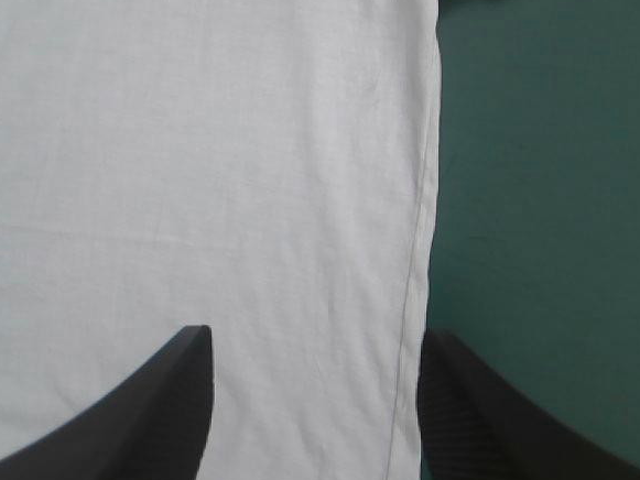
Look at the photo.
measured depth of the point at (x=102, y=456) (inches): 2.8
range to the point at (x=390, y=174) (inches): 12.1
viewer distance to the point at (x=559, y=78) (inches): 11.9
